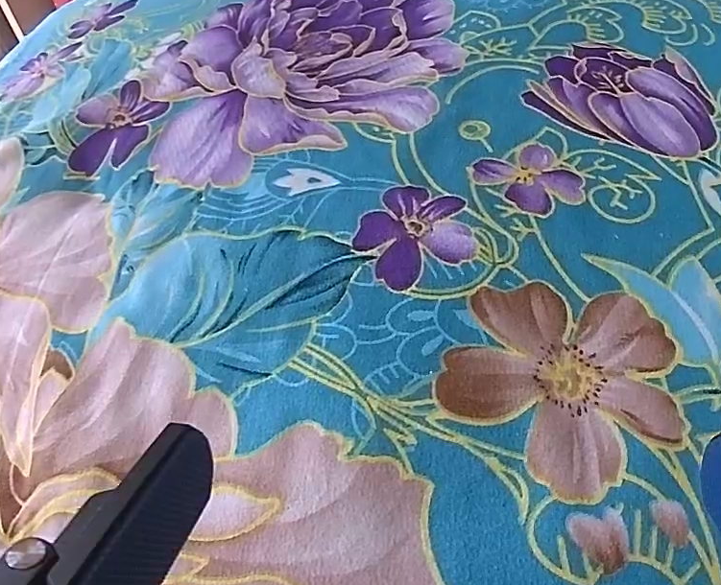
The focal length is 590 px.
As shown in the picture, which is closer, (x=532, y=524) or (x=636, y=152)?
(x=532, y=524)

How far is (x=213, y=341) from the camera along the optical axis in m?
0.206

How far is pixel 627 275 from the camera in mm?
185

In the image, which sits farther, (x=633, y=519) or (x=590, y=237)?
(x=590, y=237)

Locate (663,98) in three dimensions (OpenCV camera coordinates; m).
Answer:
(0.139, -0.090, 0.236)

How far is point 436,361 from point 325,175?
0.342 feet

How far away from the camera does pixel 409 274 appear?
20.4 centimetres

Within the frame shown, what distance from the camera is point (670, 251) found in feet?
0.609

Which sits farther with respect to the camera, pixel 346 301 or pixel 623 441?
pixel 346 301

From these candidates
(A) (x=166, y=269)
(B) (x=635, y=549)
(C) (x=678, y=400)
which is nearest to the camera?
(B) (x=635, y=549)

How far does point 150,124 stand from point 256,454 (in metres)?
0.209

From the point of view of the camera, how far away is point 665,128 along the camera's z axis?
8.86 inches

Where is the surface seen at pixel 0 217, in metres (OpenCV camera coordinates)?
(-0.202, -0.037, 0.282)

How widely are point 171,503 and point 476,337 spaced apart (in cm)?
11.5

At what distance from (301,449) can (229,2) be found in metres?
0.336

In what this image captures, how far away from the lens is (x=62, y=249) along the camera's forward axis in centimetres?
25.8

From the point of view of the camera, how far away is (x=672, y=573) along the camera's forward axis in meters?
0.126

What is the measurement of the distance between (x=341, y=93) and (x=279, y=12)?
0.374ft

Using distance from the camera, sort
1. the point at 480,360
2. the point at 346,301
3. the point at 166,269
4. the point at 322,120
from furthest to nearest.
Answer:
1. the point at 322,120
2. the point at 166,269
3. the point at 346,301
4. the point at 480,360

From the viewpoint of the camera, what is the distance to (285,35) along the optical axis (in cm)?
33.2

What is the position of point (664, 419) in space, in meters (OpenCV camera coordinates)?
(0.087, 0.038, 0.152)

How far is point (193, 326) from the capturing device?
0.211 metres

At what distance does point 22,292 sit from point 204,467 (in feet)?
0.620
